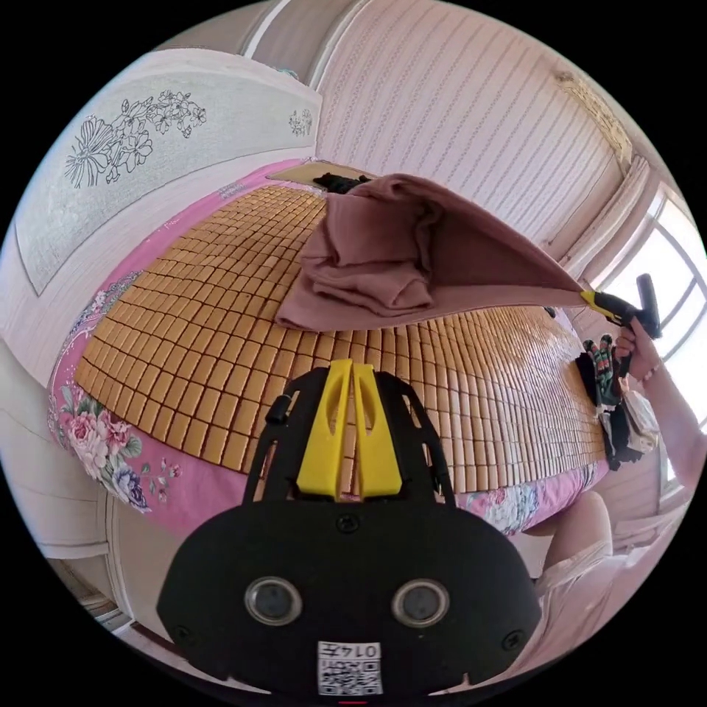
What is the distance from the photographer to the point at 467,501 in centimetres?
23.4

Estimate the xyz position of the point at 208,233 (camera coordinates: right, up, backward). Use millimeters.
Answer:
(-332, 286, -345)

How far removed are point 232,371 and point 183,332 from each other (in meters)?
0.103

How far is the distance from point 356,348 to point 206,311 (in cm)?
23.6

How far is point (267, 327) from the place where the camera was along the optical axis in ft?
0.914

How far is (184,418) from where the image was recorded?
18.4cm

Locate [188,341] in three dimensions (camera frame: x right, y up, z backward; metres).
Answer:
(-0.226, 0.025, -0.228)

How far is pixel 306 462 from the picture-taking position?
67 mm

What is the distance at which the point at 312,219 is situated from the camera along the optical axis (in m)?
0.487

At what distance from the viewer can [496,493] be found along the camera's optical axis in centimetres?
25.4

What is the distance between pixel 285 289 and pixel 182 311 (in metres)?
0.170

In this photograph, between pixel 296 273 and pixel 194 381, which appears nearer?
pixel 194 381

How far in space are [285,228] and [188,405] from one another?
43.5cm

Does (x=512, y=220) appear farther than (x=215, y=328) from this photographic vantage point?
Yes

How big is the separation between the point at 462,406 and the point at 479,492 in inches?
5.61

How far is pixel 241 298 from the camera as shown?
28.9cm

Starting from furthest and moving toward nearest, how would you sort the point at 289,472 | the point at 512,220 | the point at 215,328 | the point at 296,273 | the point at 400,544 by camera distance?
1. the point at 512,220
2. the point at 296,273
3. the point at 215,328
4. the point at 289,472
5. the point at 400,544

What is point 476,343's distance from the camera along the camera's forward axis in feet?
1.367

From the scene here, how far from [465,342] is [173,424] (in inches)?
20.10

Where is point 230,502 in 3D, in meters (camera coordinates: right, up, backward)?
(-0.130, -0.148, -0.163)

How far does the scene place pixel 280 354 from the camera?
0.264 meters

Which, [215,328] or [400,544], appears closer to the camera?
[400,544]

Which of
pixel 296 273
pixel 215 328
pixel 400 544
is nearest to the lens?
pixel 400 544
